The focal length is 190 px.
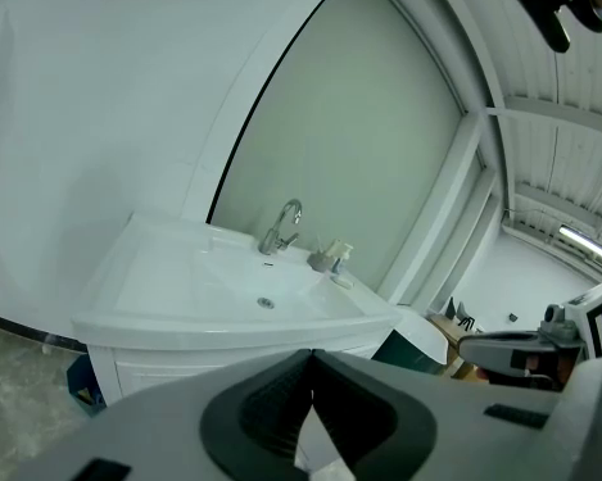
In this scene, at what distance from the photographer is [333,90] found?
0.86 meters

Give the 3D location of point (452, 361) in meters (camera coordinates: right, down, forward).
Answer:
(1.575, 1.232, 1.461)

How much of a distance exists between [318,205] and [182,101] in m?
0.80

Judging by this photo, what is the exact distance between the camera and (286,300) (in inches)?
31.27

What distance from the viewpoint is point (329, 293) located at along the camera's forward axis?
85.0cm

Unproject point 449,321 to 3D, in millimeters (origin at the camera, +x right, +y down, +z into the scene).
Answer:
(1982, 1049, 2044)

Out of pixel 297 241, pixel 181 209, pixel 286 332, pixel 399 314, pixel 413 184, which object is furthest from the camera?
pixel 413 184

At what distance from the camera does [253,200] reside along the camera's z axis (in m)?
0.91

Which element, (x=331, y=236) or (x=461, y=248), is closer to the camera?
(x=331, y=236)

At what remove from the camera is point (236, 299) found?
0.66m

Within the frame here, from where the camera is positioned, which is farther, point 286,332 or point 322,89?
point 322,89

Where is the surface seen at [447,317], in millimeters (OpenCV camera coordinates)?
(2085, 1069, 2215)

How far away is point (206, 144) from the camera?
613 mm

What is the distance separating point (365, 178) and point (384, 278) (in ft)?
3.35

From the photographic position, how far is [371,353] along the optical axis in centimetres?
72.5

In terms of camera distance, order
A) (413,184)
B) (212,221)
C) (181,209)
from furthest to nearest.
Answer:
1. (413,184)
2. (212,221)
3. (181,209)

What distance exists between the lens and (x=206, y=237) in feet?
2.20

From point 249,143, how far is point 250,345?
79.7 cm

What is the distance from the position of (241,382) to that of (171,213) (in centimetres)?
74.8

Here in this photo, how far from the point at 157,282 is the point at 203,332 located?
7.51 inches

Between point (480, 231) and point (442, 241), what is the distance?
1.24 meters

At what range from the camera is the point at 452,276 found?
262.3 centimetres

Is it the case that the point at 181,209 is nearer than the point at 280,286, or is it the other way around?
the point at 181,209
